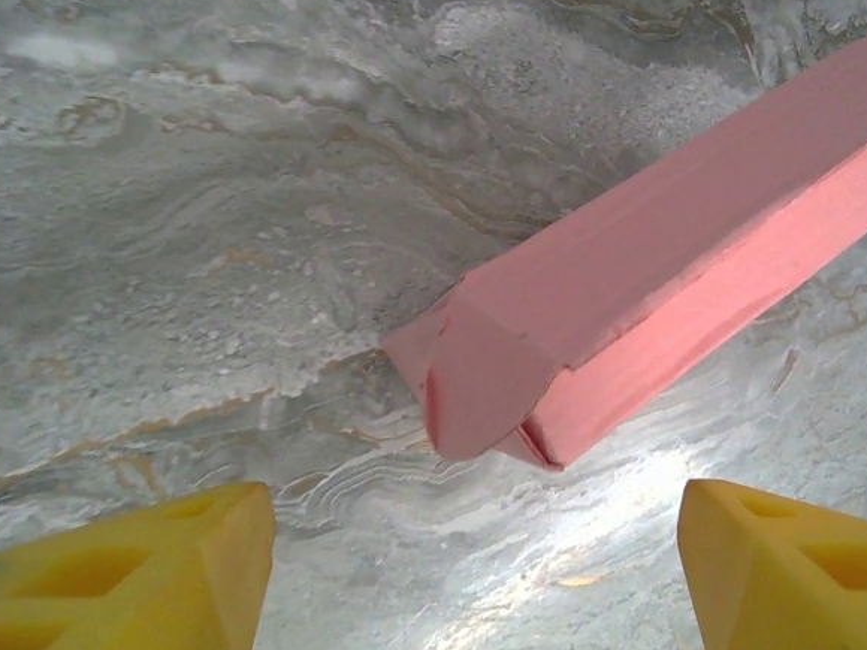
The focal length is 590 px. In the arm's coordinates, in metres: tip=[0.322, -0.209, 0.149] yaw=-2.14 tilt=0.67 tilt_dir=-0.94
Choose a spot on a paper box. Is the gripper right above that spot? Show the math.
Paper box: pixel (683, 256)
Where the gripper would land: (377, 449)
Error right in the image ≈ 0.045 m
Error up in the image ≈ 0.047 m
Image right, in the arm's axes = (cos(yaw), sin(yaw)) = (cos(-2.14), sin(-2.14)) = (-0.539, -0.842)
Image up, in the arm's axes = (-sin(yaw), cos(yaw)) = (0.842, -0.539)
Move = error right × image right + error up × image up = 0.045 × (-0.539, -0.842) + 0.047 × (0.842, -0.539) = (0.015, -0.063) m
Target = tip + move = (0.322, -0.209) + (0.015, -0.063) = (0.337, -0.272) m
Length of the move = √(0.015² + (-0.063)²) = 0.065 m
Lined up (within 0.02 m)? 0.065 ≥ 0.02, so no
